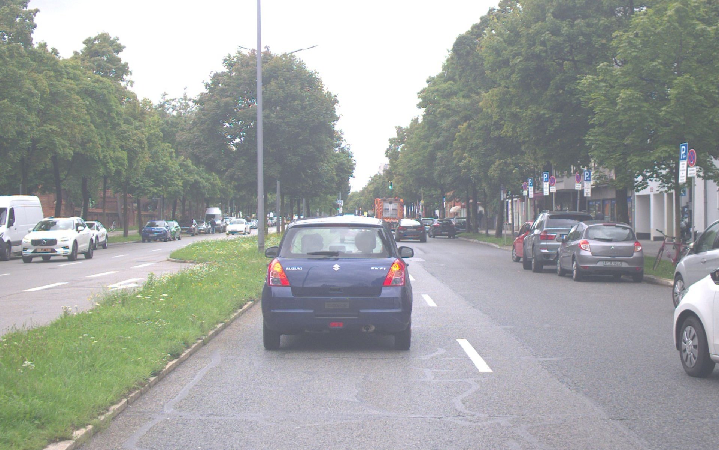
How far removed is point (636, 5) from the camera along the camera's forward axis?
126 ft

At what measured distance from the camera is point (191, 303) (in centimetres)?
1742

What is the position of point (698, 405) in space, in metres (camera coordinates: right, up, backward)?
(2.79, -1.51, -10.51)

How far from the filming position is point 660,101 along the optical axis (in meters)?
38.4

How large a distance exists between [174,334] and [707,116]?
22.0 metres

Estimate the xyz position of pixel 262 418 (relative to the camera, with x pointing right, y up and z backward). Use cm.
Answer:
(-73, -151, -984)

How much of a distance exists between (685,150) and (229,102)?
1109 inches

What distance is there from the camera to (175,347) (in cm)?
1301

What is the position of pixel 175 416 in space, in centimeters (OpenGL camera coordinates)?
(-139, -149, -986)

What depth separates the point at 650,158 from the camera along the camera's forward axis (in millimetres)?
33127

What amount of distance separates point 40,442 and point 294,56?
2000 inches

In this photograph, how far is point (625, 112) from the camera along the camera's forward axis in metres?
33.5

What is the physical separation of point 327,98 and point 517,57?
17.7m

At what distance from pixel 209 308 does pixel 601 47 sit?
78.3 ft

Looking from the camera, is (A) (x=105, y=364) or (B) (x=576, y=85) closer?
(A) (x=105, y=364)

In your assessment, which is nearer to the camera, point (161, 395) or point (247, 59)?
point (161, 395)

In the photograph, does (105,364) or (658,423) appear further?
(105,364)

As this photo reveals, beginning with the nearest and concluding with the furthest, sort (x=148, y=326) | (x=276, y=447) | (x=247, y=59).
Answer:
1. (x=276, y=447)
2. (x=148, y=326)
3. (x=247, y=59)

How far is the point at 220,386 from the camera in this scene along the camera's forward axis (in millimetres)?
11521

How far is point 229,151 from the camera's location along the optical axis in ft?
188

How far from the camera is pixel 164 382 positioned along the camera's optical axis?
36.9 feet

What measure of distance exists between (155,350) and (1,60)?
40028 millimetres

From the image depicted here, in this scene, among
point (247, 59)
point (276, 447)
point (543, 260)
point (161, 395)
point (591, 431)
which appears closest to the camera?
point (276, 447)
